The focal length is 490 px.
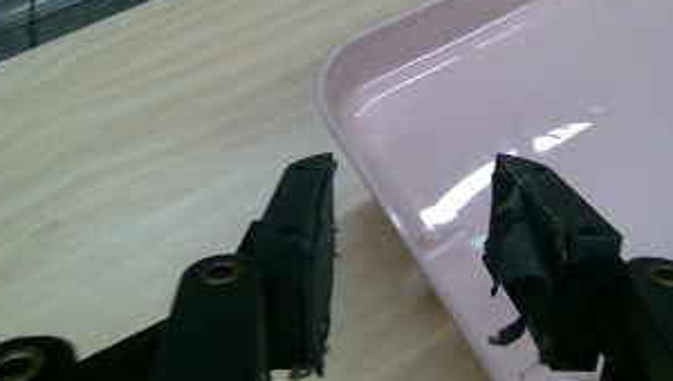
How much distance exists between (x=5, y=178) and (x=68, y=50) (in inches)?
3.06

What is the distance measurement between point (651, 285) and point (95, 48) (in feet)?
0.975

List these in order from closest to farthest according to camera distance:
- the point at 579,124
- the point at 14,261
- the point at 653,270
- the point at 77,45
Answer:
the point at 653,270
the point at 579,124
the point at 14,261
the point at 77,45

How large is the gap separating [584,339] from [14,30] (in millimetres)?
1193

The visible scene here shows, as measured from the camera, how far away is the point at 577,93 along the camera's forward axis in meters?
0.230

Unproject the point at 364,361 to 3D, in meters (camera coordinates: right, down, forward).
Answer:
(0.014, 0.082, 0.236)

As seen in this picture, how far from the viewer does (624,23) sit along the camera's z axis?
0.235 m

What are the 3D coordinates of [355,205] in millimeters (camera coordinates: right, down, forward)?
(10, 7, 256)

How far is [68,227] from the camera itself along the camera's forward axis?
255 mm

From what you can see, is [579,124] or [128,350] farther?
[579,124]

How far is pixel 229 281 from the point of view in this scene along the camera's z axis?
70 mm

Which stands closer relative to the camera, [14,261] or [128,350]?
[128,350]

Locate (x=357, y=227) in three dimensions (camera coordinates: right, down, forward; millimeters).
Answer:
(11, 19, 253)

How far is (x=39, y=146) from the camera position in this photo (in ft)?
0.875

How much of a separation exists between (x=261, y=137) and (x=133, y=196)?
7.1 cm

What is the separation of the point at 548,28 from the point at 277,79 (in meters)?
0.147

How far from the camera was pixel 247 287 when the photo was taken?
0.223 ft

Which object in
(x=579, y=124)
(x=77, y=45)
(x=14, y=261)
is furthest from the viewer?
(x=77, y=45)

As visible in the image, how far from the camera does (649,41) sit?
23.4 centimetres

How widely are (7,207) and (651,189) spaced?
1.053 feet

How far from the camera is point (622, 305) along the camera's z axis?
68 millimetres

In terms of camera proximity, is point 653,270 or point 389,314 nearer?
point 653,270

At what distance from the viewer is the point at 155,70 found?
27.8 cm
